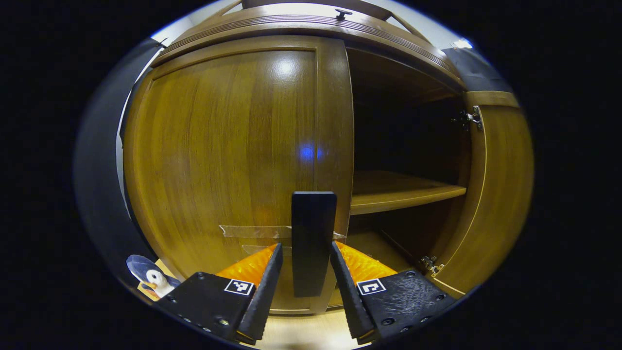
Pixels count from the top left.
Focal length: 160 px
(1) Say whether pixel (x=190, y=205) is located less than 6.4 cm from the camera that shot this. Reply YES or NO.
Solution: NO
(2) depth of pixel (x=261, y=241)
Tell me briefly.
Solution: About 14.5 cm.
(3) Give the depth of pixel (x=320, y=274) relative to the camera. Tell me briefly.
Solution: Close to 12.8 cm.
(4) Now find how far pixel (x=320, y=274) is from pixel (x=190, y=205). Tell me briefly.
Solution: Estimated: 15.9 cm.
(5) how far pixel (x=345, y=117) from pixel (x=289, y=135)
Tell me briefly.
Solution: Roughly 5.3 cm.
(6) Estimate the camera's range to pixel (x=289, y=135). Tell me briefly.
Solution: Pixel (x=289, y=135) sits about 12.8 cm away.
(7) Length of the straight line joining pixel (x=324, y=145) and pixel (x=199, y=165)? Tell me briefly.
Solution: Approximately 11.9 cm.
